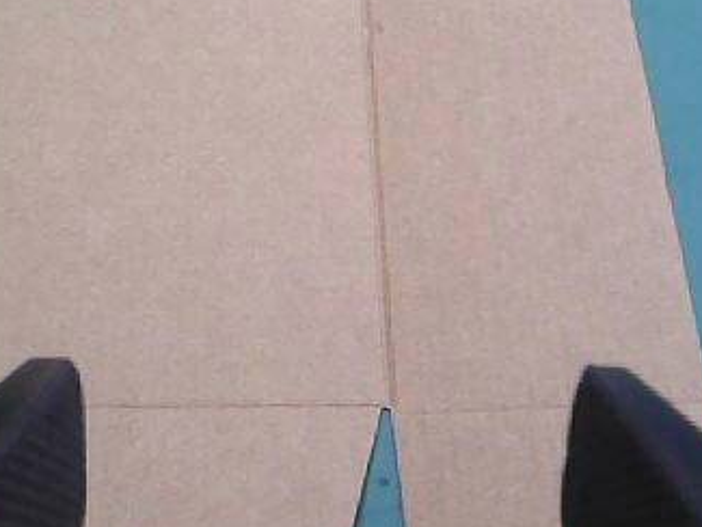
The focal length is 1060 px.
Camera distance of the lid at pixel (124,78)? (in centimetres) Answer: I'd estimate 39.4 cm.
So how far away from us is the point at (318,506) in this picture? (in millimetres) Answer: Somewhere near 335 mm.
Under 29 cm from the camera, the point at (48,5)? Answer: no
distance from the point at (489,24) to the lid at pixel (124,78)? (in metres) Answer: Close to 0.140 m.
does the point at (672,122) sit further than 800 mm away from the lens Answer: no
